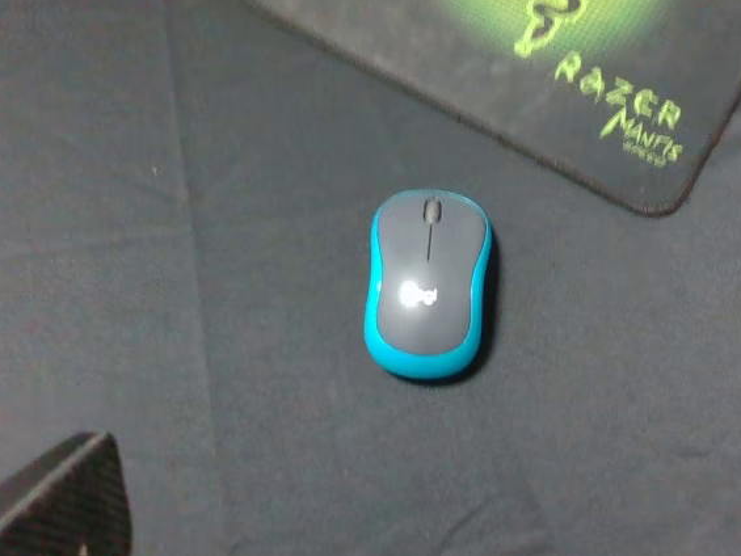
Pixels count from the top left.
Query: In the direction the gripper is pointing, how far off is the mouse seen at [432, 234] in cm? No need to be exact. Write numbers in words.
Result: twenty-four centimetres
